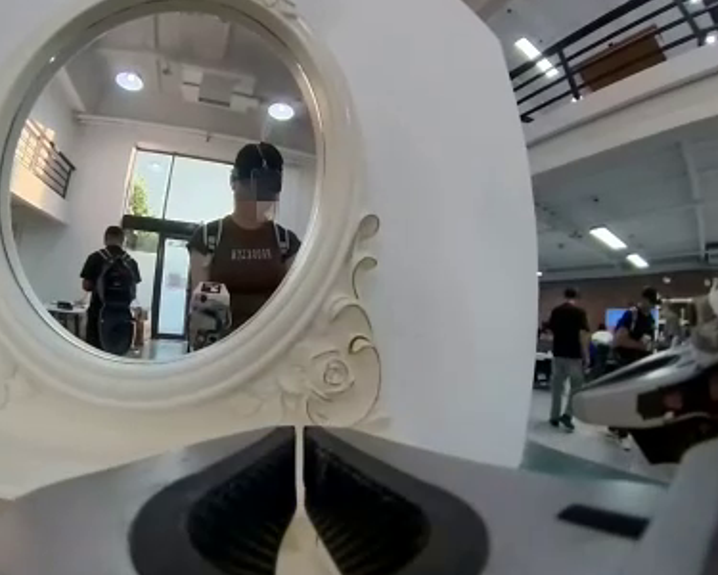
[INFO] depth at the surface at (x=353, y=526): 7.6 cm
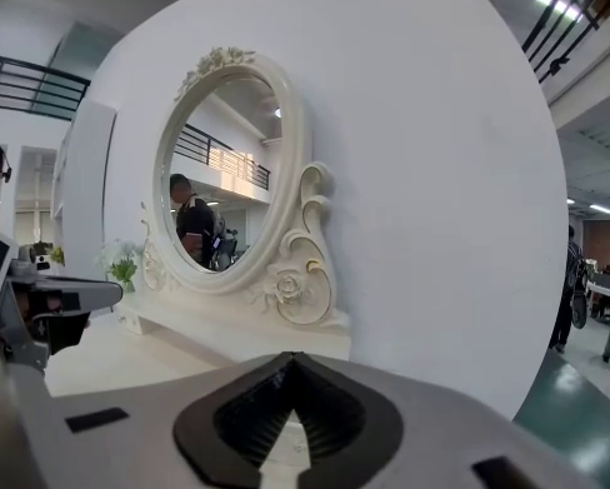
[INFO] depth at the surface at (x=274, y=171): 38.9 cm
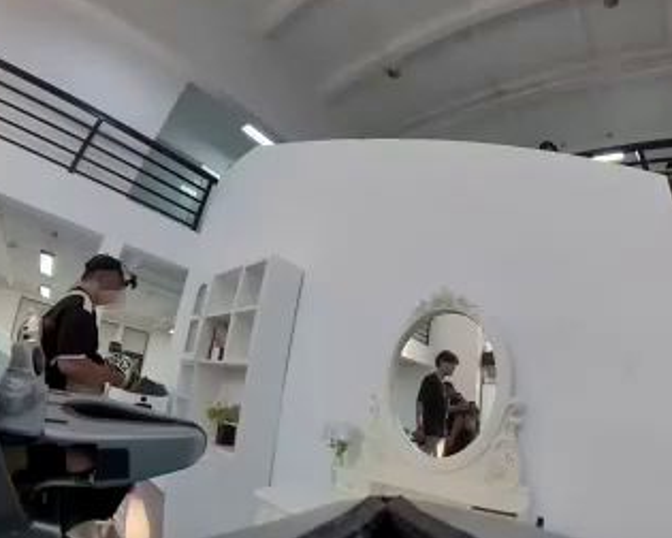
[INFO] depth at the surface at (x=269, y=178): 307.1 cm
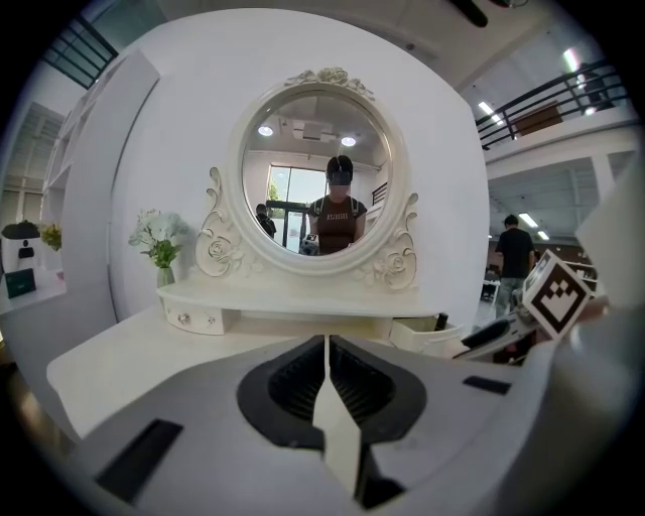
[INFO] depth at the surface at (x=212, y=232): 35.3 cm
